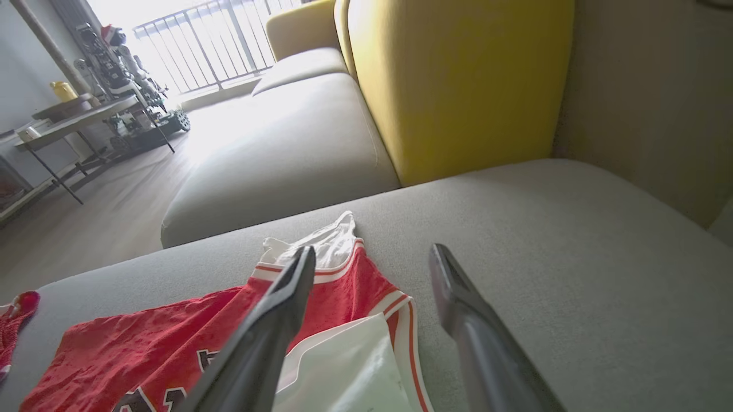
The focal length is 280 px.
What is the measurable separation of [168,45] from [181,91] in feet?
1.611

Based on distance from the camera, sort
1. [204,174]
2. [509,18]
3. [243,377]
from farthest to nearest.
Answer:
[204,174] → [509,18] → [243,377]

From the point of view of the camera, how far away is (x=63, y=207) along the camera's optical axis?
1891 mm

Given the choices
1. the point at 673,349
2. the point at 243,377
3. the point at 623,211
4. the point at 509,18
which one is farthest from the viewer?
the point at 509,18

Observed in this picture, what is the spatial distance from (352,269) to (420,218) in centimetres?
13.0

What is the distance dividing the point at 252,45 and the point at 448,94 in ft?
11.323

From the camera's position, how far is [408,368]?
23.4cm

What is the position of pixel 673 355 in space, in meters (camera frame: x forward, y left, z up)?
(0.200, -0.231, -0.113)

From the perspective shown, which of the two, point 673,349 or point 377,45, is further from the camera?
point 377,45

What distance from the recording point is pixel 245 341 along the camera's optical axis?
7.0 centimetres

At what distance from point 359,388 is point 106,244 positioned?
169.4cm

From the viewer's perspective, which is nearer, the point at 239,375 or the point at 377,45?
the point at 239,375

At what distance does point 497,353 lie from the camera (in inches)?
2.58

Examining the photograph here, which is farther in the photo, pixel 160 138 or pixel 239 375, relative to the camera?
pixel 160 138

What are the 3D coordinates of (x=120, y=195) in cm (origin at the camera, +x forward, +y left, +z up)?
(178.9, 158.4, 6.5)

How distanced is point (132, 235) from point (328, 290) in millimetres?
1509

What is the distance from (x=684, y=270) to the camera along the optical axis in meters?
0.249

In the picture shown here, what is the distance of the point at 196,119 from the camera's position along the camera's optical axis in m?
2.892

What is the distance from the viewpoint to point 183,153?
2.145m

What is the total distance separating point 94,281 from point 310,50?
2386 mm

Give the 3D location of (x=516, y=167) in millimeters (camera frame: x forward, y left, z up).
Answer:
(458, -242, 62)

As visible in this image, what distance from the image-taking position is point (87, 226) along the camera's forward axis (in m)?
1.558

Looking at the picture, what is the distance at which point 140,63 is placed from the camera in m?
2.380
